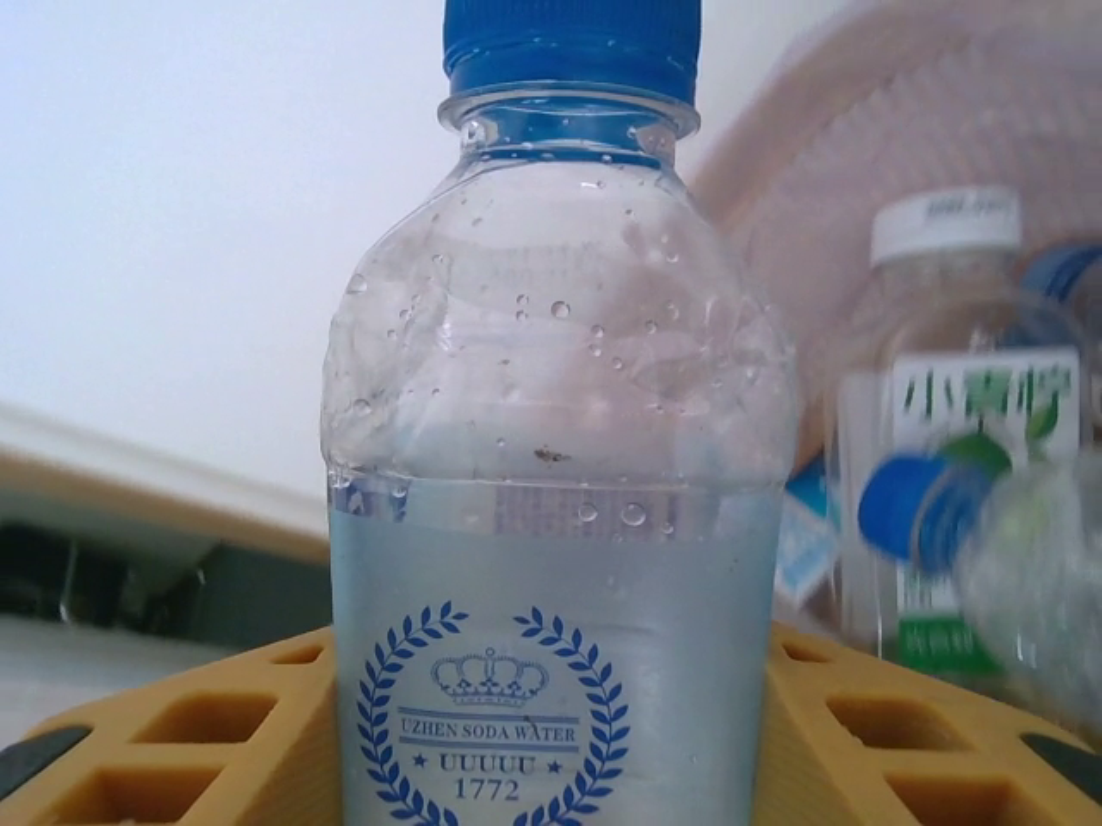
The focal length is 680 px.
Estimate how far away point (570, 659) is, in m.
0.070
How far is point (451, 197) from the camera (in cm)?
8.5
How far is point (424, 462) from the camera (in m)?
0.073
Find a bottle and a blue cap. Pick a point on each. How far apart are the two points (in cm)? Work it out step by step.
Bottle: at (560, 403), depth ≈ 7.1 cm
Blue cap: at (632, 43), depth ≈ 7.4 cm
Offset in the image plane ≈ 4.1 cm
Depth offset = 7.4 − 7.1 = 0.3 cm
Distance = √(offset in the image plane² + depth offset²) = √(4.1² + 0.3²) = 4.1 cm
